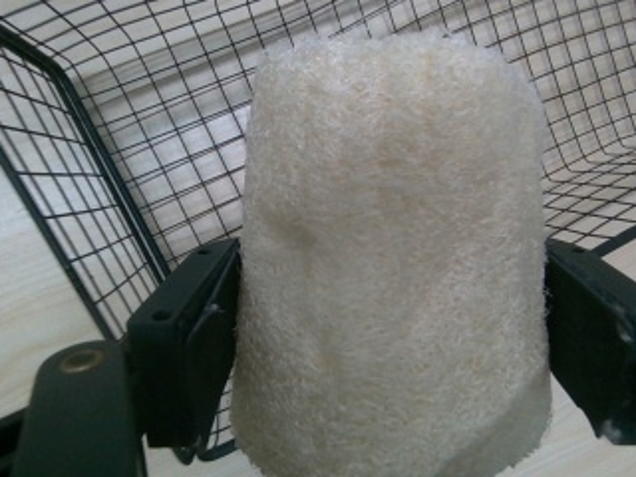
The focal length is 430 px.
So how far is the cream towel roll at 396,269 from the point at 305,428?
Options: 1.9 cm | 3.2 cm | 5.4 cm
3.2 cm
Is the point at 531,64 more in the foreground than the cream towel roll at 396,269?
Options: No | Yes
No
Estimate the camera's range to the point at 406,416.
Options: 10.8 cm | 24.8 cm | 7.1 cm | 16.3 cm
7.1 cm
